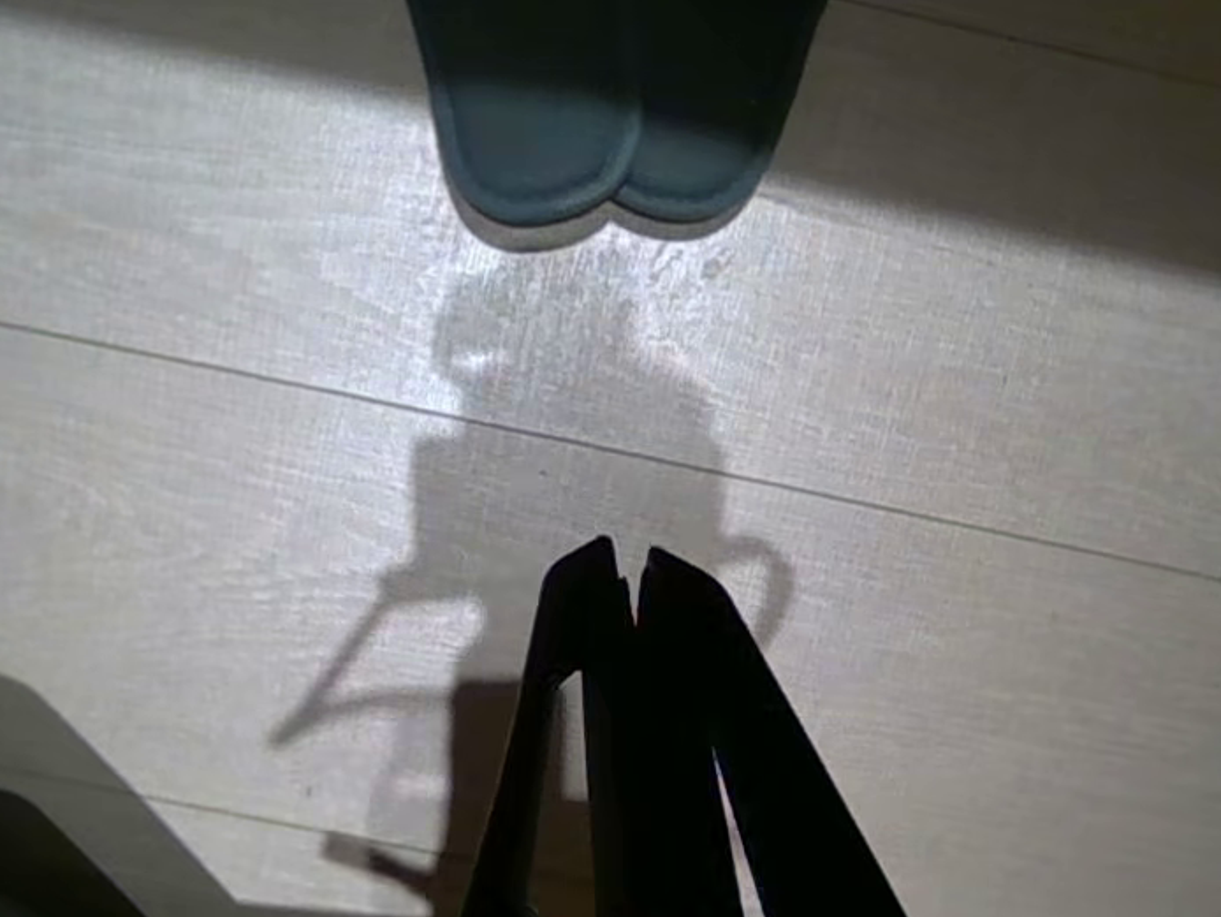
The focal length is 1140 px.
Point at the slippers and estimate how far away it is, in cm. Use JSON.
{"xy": [614, 99], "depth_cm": 42.8}
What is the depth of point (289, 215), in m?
0.469
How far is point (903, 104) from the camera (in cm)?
46.2
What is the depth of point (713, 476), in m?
0.492
